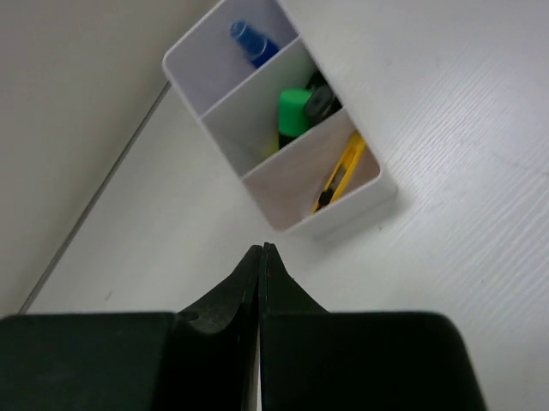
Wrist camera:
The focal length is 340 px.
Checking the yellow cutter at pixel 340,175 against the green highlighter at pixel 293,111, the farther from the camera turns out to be the yellow cutter.
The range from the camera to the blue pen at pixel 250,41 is 8.9 inches.
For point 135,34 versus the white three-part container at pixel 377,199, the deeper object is point 135,34.
